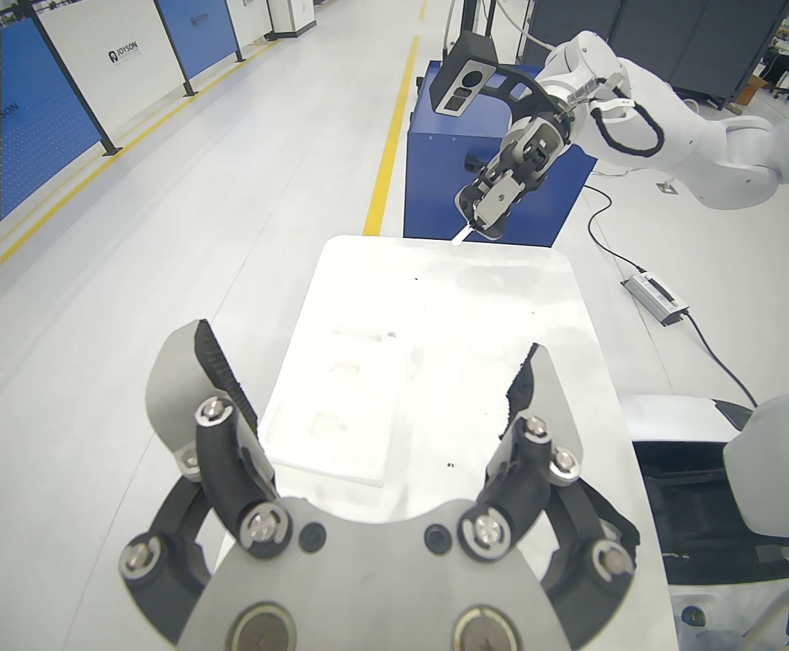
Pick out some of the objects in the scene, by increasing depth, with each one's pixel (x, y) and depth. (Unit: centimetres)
blue partition panel: [439, 145], 63.9 cm
silver power adapter: [664, 304], 129.9 cm
blue partition panel: [201, 31], 327.5 cm
white partition panel: [251, 20], 414.4 cm

